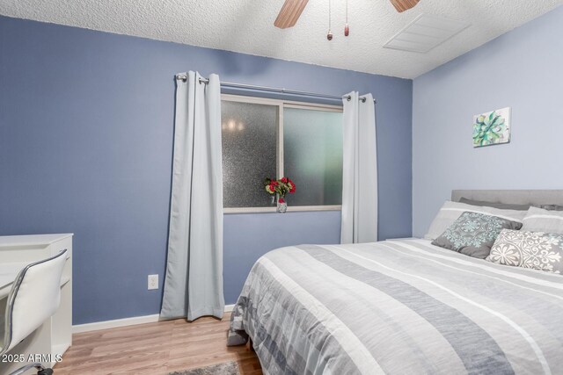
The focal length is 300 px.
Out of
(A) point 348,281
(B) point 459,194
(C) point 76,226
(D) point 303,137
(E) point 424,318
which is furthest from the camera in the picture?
(D) point 303,137

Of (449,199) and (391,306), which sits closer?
(391,306)

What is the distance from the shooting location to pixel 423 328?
3.07 feet

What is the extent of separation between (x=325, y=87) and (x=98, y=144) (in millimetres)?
2266

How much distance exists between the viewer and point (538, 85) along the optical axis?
2.26 metres

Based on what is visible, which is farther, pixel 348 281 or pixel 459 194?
pixel 459 194

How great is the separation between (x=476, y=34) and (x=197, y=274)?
10.5 feet

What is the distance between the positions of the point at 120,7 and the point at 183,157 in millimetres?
1200

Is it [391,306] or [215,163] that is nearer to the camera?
[391,306]

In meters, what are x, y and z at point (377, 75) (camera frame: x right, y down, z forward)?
(1.11, -1.28, 3.39)

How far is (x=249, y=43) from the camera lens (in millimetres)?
2707

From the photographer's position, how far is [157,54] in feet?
8.68

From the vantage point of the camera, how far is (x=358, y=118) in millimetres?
3268

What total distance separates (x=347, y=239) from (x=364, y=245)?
0.95 metres

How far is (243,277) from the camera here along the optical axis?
2914 millimetres

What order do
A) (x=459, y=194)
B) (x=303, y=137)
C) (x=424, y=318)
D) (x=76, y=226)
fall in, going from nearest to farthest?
(x=424, y=318) → (x=76, y=226) → (x=459, y=194) → (x=303, y=137)

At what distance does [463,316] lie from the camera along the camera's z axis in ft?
3.29

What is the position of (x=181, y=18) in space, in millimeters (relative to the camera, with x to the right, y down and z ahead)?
(-777, -1321, 2303)

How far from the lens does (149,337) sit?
2332mm

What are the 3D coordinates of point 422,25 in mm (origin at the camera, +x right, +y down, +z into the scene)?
(1131, -1297, 2371)

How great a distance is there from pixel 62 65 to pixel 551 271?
11.9 feet

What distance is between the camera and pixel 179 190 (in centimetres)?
264

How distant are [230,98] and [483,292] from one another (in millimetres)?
2574
